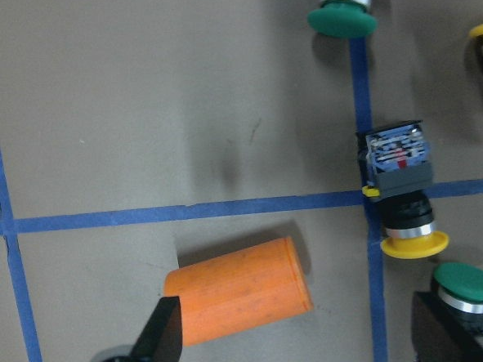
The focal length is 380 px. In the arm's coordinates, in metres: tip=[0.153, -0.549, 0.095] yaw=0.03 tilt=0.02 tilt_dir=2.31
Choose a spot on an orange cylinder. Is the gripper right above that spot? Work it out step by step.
Orange cylinder: pixel (246, 288)
Spot straight below the gripper: (287, 260)
Error right in the picture ~ -0.023 m
Error up in the picture ~ -0.014 m
Picture right, in the arm's axes = (cos(yaw), sin(yaw)) = (cos(0.03), sin(0.03)) = (1.000, 0.030)
Picture up, in the arm's axes = (-sin(yaw), cos(yaw)) = (-0.030, 1.000)
Move = error right * picture right + error up * picture up = -0.023 * (1.000, 0.030) + (-0.014) * (-0.030, 1.000) = (-0.023, -0.015) m
New position = tip + move = (0.153, -0.549) + (-0.023, -0.015) = (0.130, -0.564) m
Distance to move = sqrt((-0.023)**2 + (-0.015)**2) = 0.027 m
Lined up (within 0.02 m)? 0.027 >= 0.02, so no
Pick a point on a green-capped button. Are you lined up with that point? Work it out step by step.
Green-capped button: pixel (467, 282)
Spot straight below the gripper: (287, 260)
Error right in the picture ~ 0.107 m
Error up in the picture ~ -0.020 m
Picture right, in the arm's axes = (cos(yaw), sin(yaw)) = (cos(0.03), sin(0.03)) = (1.000, 0.030)
Picture up, in the arm's axes = (-sin(yaw), cos(yaw)) = (-0.030, 1.000)
Move = error right * picture right + error up * picture up = 0.107 * (1.000, 0.030) + (-0.020) * (-0.030, 1.000) = (0.108, -0.017) m
New position = tip + move = (0.153, -0.549) + (0.108, -0.017) = (0.261, -0.566) m
Distance to move = sqrt(0.108**2 + (-0.017)**2) = 0.109 m
Lined up (within 0.02 m)? 0.109 >= 0.02, so no
